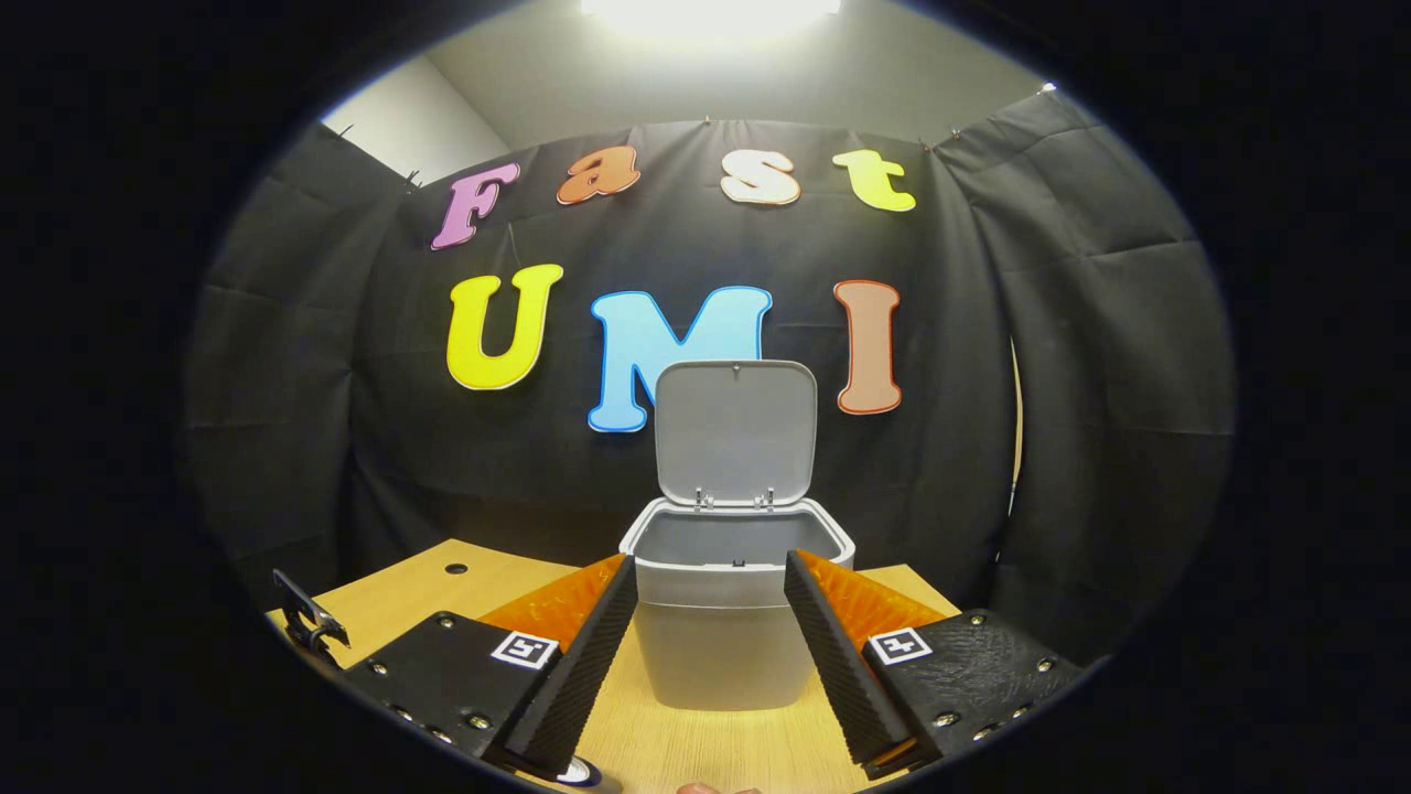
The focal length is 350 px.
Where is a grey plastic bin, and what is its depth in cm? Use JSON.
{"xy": [712, 536], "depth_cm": 41.8}
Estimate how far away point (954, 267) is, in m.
0.596
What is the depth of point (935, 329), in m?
0.622
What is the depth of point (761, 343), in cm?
60.5
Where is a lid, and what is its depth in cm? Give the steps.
Position in the image: (736, 406)
Opposite edges: (655, 433), (815, 433)
Size in pixels = 815 - 655 = 160 px
True size ≈ 19.0 cm
Distance from the camera = focal length · true size / size in pixels = 350 · 19.0 / 160 = 41.6 cm
